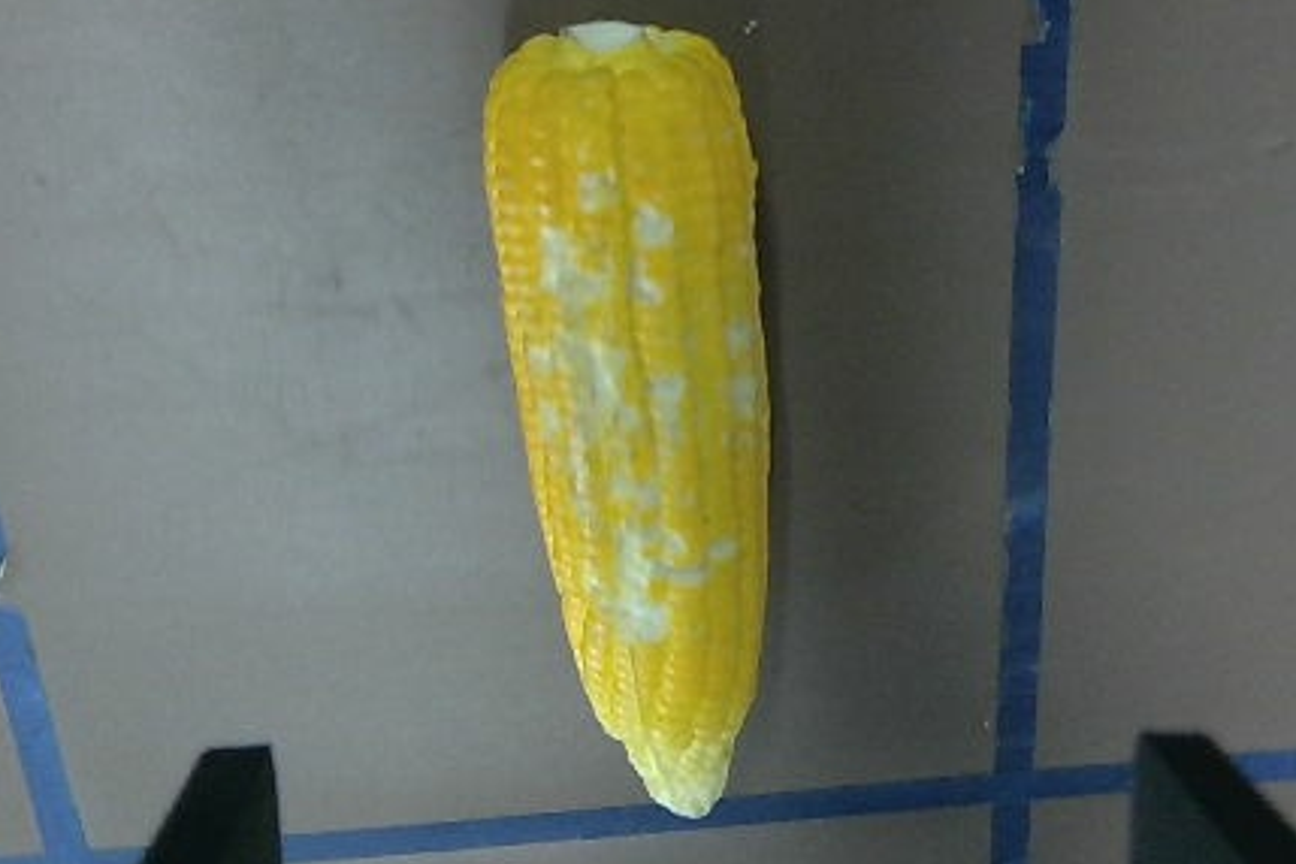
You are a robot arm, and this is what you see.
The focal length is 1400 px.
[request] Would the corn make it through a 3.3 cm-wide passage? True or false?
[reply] False
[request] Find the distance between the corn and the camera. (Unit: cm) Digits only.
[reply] 27
